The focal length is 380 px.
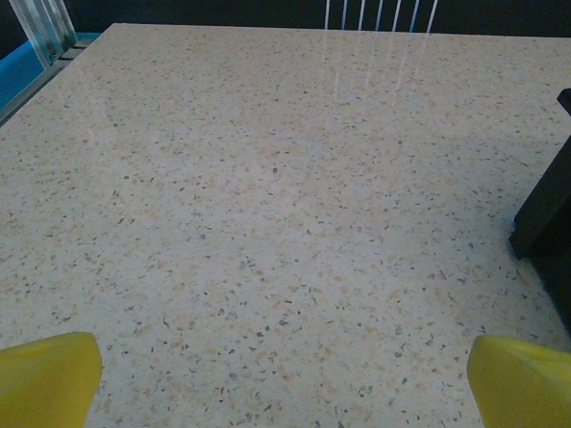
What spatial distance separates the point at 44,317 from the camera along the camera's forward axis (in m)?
0.18

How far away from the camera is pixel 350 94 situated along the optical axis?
0.32 metres

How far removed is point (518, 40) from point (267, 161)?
32.5cm

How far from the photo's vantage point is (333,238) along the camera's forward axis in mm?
211

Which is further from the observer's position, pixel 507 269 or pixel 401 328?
pixel 507 269

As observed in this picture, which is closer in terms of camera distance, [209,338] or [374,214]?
[209,338]

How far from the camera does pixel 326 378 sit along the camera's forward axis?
0.16 m

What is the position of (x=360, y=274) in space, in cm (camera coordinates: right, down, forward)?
(3.9, 3.1, 19.5)

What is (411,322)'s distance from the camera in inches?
6.95

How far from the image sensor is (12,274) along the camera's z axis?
0.635ft

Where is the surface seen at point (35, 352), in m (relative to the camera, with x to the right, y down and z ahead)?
(-0.053, 0.029, 0.077)

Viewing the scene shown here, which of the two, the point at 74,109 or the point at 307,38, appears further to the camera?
the point at 307,38

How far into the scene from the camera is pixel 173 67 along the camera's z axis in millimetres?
355

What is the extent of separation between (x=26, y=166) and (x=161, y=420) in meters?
0.21

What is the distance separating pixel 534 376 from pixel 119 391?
150mm

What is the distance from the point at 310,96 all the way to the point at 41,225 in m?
0.22

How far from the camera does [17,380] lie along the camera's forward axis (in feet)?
0.22

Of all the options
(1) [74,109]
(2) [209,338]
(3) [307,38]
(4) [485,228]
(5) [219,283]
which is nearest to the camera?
(2) [209,338]

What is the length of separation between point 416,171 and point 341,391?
6.06 inches

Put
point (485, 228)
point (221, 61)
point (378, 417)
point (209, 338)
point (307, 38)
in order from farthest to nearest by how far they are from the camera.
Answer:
point (307, 38)
point (221, 61)
point (485, 228)
point (209, 338)
point (378, 417)

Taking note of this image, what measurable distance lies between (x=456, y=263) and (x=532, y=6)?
1.130 ft

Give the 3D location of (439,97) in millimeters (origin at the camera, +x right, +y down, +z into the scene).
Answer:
(130, -98, 317)

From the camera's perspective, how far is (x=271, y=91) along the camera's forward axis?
32.3 cm
